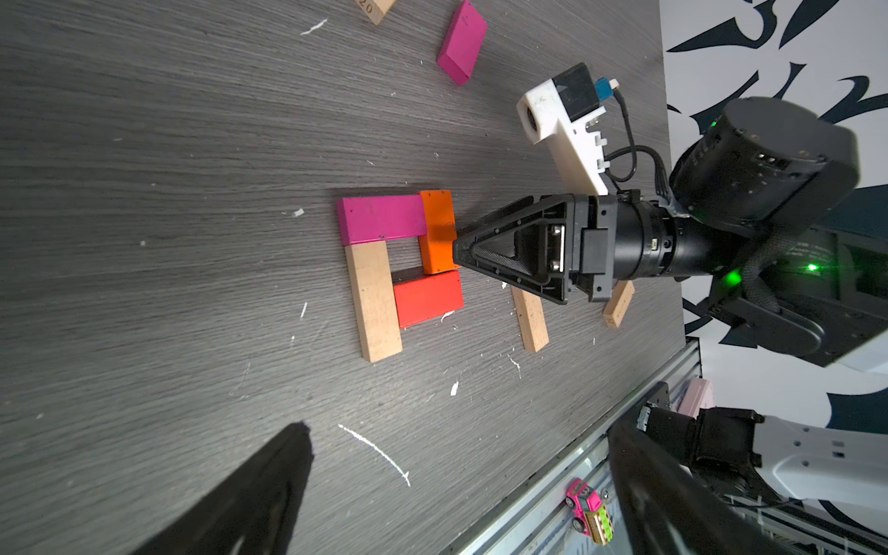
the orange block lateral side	left
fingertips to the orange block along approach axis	16.6 cm
